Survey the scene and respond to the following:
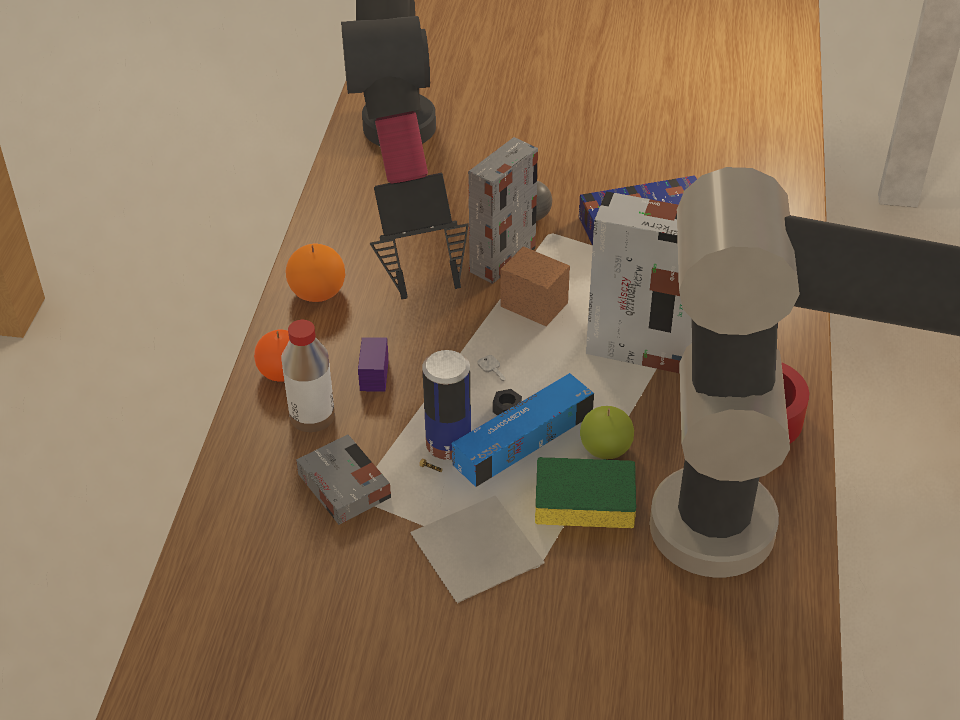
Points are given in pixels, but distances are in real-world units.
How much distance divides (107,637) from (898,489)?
1.523 metres

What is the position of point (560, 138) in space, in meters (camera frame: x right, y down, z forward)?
(0.119, -0.328, 2.111)

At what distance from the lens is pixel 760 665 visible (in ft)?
4.775

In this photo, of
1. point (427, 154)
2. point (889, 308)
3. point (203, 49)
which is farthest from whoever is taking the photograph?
point (203, 49)

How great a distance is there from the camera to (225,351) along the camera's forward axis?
3.079 meters

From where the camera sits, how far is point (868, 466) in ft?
9.294

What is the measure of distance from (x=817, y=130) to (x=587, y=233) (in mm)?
430

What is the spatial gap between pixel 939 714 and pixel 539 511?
1204 mm

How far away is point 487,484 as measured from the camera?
5.349 ft

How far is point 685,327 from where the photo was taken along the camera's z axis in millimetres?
1701

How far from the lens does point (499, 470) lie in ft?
5.378

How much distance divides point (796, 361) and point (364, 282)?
0.566m

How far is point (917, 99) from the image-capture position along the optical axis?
321.1 centimetres

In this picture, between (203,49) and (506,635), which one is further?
(203,49)

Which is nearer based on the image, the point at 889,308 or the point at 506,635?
the point at 889,308

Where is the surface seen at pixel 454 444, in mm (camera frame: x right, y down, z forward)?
(-29, 96, 1622)

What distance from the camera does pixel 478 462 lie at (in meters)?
1.602
